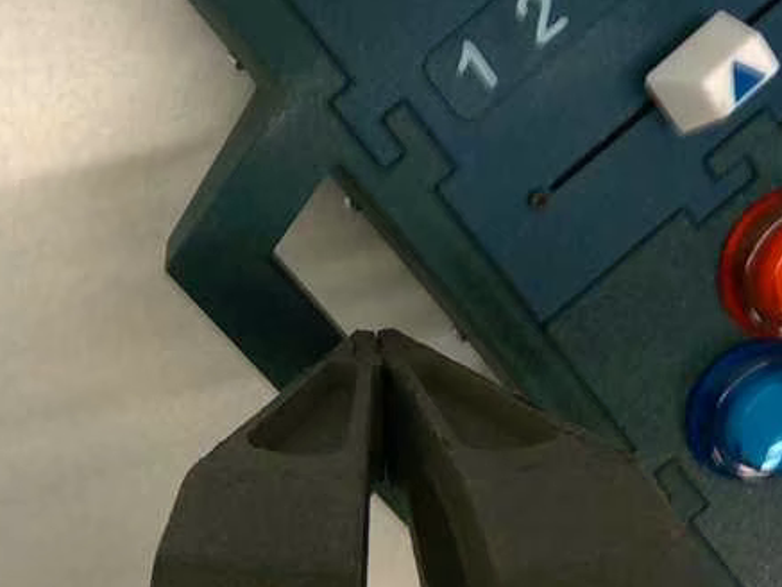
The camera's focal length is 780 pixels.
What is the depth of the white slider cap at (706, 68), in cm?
13.9
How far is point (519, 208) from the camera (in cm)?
14.6
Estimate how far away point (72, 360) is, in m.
0.229
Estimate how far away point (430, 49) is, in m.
0.136
